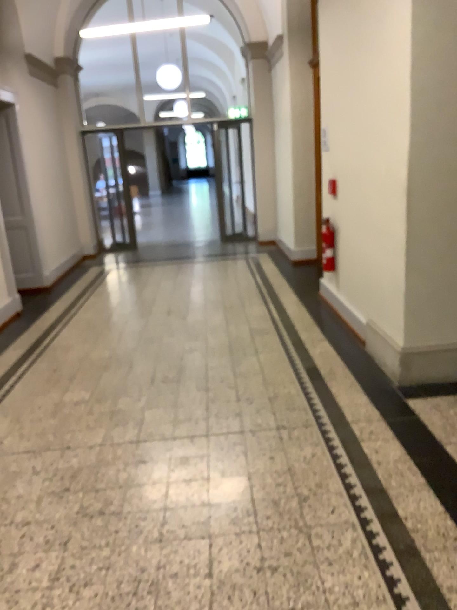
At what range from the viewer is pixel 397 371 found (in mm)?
3354

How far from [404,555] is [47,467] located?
1.81 meters

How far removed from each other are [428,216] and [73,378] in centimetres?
273

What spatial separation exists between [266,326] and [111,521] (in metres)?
2.76

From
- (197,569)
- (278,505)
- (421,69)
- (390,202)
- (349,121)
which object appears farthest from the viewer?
(349,121)

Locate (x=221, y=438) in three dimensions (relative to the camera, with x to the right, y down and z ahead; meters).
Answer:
(-0.03, 0.79, 2.88)

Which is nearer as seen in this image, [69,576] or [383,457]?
[69,576]

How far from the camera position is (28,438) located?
304 centimetres

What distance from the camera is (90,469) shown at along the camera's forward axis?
267cm

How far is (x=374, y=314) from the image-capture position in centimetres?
379

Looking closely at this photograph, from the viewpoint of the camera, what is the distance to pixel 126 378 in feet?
12.5

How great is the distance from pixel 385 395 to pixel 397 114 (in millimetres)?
1712

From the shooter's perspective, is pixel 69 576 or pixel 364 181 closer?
pixel 69 576

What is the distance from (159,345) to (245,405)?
142 cm

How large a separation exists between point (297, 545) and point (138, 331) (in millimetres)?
3106

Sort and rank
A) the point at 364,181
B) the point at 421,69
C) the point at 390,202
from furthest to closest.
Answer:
1. the point at 364,181
2. the point at 390,202
3. the point at 421,69

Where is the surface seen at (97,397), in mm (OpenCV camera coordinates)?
(-892, 683, 3512)

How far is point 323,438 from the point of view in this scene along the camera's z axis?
9.18 feet

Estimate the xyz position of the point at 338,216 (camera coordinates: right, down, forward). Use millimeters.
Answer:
(1004, -739, 4645)

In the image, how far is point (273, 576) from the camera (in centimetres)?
190

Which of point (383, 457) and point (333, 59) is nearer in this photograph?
point (383, 457)

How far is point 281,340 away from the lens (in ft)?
14.3

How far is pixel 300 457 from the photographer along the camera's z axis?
264 cm
